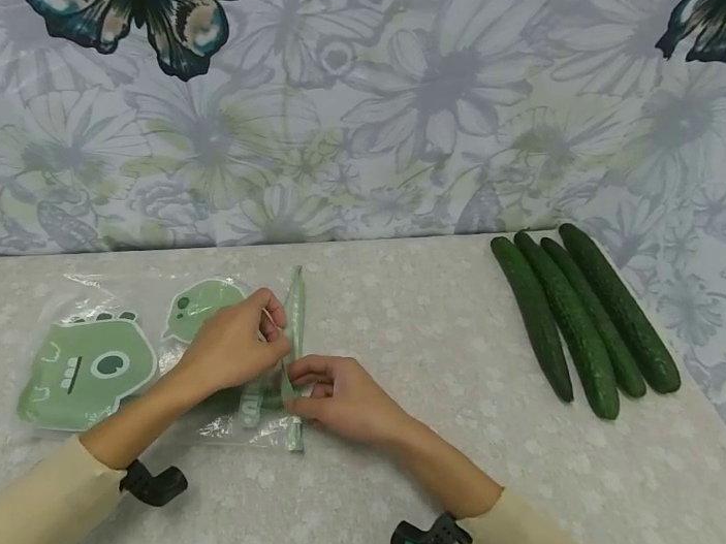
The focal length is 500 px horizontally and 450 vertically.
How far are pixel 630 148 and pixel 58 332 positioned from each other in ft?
2.565

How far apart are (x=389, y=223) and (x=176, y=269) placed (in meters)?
0.311

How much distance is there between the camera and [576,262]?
2.426 ft

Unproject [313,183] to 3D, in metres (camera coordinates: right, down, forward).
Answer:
(-0.065, -0.128, 0.636)

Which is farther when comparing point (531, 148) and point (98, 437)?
point (531, 148)

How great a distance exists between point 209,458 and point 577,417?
41.5 centimetres

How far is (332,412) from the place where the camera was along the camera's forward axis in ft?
1.626

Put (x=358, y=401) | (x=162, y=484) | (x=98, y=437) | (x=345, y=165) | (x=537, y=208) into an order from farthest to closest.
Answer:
(x=537, y=208), (x=345, y=165), (x=358, y=401), (x=162, y=484), (x=98, y=437)

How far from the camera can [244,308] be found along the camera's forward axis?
1.626 ft

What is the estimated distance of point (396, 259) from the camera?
2.402 feet

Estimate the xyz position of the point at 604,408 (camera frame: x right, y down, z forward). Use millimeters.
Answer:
(266, 169, 611)

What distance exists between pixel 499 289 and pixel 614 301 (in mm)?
138

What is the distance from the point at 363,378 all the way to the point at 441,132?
331 millimetres

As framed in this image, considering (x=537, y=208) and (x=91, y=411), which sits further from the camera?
(x=537, y=208)

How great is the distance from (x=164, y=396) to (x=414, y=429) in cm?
22.9

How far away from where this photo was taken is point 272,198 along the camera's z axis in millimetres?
659

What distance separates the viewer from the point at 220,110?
519mm

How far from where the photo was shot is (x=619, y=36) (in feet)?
1.745

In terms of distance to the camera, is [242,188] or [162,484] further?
[242,188]

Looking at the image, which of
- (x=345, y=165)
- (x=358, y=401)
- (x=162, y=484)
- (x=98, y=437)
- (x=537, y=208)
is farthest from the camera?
(x=537, y=208)

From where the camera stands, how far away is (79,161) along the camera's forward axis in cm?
53.7

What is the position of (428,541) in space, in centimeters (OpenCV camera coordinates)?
(5.5, 26.4, 46.2)

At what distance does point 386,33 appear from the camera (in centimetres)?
46.6
